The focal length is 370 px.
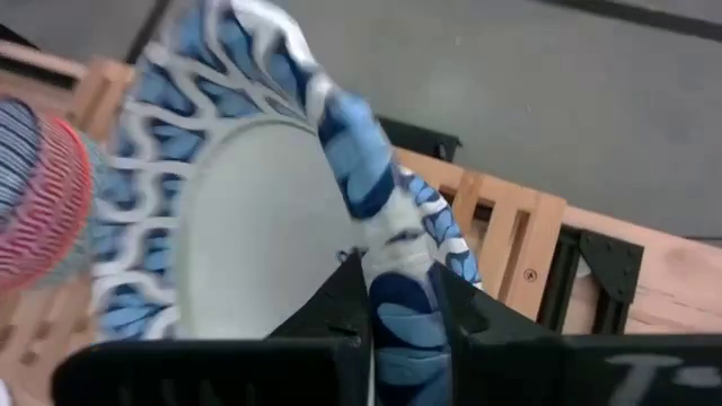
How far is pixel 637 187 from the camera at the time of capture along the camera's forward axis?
3.648 ft

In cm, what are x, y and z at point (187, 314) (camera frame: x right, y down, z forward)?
(-7.8, 5.1, 16.9)

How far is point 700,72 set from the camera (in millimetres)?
1175

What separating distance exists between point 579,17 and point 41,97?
60.03 inches

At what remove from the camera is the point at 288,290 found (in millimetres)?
153

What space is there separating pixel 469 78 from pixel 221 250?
1.262 meters

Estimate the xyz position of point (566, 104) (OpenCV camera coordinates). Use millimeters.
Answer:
(689, -325, 1198)

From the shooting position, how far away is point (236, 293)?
0.531 ft

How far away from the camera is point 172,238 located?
0.167 m

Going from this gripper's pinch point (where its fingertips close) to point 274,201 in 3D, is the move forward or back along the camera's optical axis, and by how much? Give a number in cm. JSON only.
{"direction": "forward", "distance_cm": 4.1}

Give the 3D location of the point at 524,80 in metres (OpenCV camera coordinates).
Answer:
(0.563, -0.414, 1.233)

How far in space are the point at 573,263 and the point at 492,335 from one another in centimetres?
37.1

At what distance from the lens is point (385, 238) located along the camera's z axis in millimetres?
77

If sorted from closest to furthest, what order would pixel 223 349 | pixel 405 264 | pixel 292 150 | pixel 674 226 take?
pixel 223 349 → pixel 405 264 → pixel 292 150 → pixel 674 226

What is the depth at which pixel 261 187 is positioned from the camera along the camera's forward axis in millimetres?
151

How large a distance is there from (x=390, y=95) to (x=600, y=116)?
0.683 m

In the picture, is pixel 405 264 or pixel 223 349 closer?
pixel 223 349

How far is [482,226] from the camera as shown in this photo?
1.044 feet

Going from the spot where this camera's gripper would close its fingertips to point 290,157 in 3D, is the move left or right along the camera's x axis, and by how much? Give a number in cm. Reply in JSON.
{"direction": "left", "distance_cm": 3.6}

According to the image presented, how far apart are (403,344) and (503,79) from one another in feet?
4.407

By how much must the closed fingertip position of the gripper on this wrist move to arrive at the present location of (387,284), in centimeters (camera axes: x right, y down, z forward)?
(-0.4, -0.2, -3.3)

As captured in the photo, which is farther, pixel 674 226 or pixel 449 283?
pixel 674 226

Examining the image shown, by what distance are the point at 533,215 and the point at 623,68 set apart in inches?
49.07

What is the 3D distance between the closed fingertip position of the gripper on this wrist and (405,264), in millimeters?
34

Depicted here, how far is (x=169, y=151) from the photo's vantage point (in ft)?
0.504

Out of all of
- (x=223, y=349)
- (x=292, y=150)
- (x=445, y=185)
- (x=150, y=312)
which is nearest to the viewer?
(x=223, y=349)

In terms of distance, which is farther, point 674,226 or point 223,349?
point 674,226
